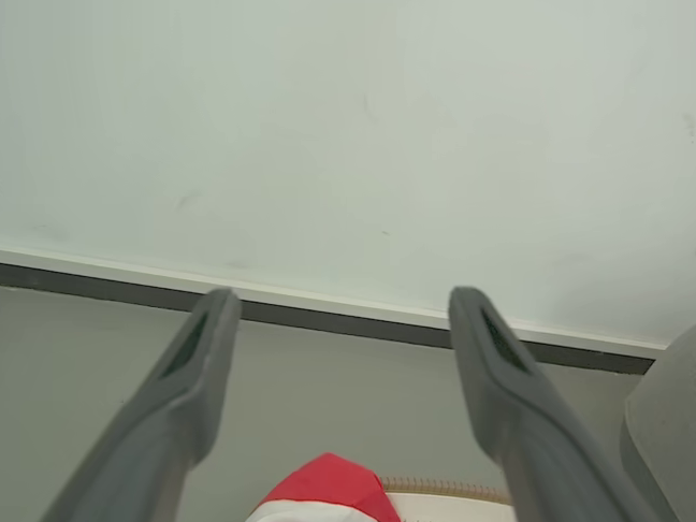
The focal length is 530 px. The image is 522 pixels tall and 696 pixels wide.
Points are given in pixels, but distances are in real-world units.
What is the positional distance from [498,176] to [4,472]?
696 mm

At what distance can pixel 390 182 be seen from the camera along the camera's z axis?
28.33 inches

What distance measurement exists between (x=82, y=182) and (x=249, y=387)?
0.360 metres

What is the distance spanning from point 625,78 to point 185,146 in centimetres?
56.4

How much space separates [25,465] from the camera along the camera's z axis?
21.85 inches

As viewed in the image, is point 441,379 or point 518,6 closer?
point 518,6

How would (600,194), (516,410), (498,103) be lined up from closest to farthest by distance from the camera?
(516,410), (498,103), (600,194)

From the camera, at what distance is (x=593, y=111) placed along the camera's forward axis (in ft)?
2.235

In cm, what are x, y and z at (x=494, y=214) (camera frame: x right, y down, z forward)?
(21.0, -6.8, 75.9)

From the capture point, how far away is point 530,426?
0.249 ft

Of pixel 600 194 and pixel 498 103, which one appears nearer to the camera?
pixel 498 103

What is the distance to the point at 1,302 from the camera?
2.418 ft

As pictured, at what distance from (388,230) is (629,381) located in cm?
53.7

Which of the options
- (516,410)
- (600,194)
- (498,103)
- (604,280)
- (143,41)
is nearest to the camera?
(516,410)

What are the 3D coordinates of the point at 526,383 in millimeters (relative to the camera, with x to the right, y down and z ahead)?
(28, 19, 82)

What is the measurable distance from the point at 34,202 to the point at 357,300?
0.484 metres

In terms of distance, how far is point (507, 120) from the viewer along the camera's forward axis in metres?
0.681

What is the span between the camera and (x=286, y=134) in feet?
2.211

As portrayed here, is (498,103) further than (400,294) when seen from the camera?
No

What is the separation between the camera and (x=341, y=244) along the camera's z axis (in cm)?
77.0

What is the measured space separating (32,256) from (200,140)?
1.023ft

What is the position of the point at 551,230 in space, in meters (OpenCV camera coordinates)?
(0.298, -0.046, 0.779)

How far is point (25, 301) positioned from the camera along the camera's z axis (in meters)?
0.749
